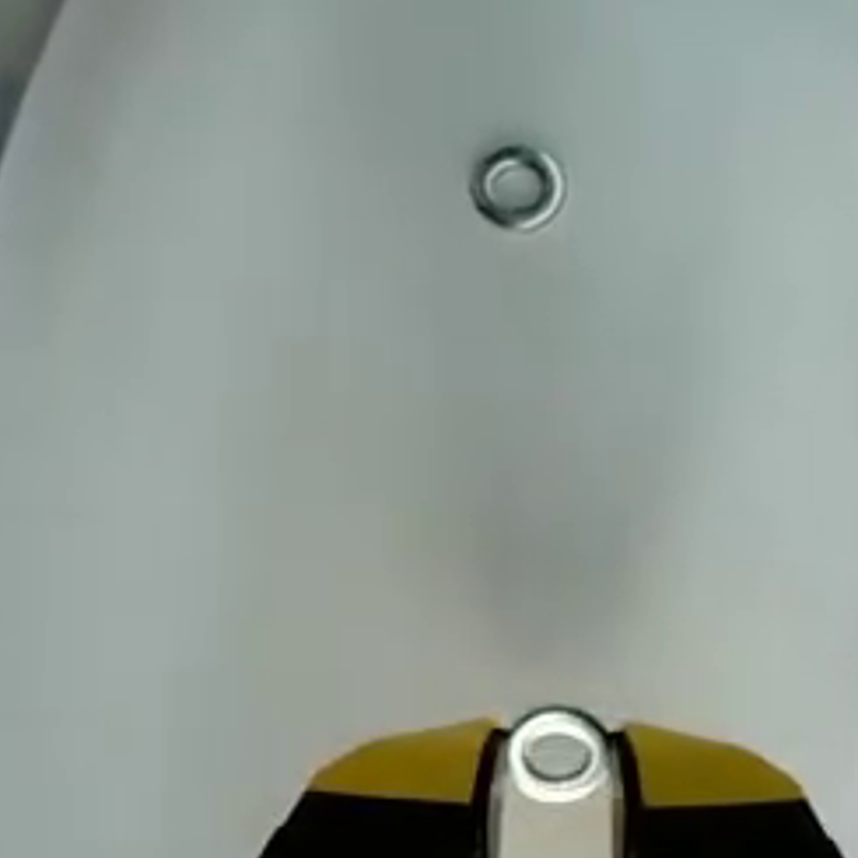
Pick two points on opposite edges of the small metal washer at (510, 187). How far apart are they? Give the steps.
True size ≈ 1.8 cm
Edge pixels: (474, 187), (562, 187)
Size in pixels = 562 - 474 = 88 px
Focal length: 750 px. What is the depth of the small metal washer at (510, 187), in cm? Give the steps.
Depth = focal length * true size / size in pixels = 750 * 1.8 / 88 = 15.3 cm
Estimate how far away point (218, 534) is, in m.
0.14
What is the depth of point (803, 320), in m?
0.15
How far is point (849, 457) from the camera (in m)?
0.14
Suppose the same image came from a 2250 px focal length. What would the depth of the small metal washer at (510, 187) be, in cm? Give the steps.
Depth = focal length * true size / size in pixels = 2250 * 1.8 / 88 = 46.0 cm
